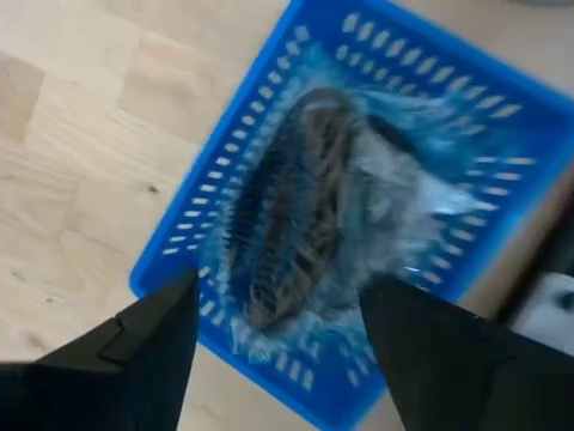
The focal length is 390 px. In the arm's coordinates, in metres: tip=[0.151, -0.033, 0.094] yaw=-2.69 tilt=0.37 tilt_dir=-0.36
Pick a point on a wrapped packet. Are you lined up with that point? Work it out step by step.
Wrapped packet: at (293, 205)
Going straight down, the gripper lands at: (308, 243)
Gap right in the image ≈ -0.007 m
Gap up in the image ≈ 0.018 m
Image right, in the arm's axes = (cos(yaw), sin(yaw)) = (cos(-2.69), sin(-2.69)) = (-0.900, -0.436)
Image up, in the arm's axes = (-sin(yaw), cos(yaw)) = (0.436, -0.900)
Move = gap right × image right + gap up × image up = -0.007 × (-0.900, -0.436) + 0.018 × (0.436, -0.900) = (0.014, -0.013) m
Goal = tip + move = (0.151, -0.033) + (0.014, -0.013) = (0.165, -0.046) m
Distance to move = √(0.014² + (-0.013)²) = 0.019 m
Lined up (within 0.02 m)? 0.019 < 0.02, so yes
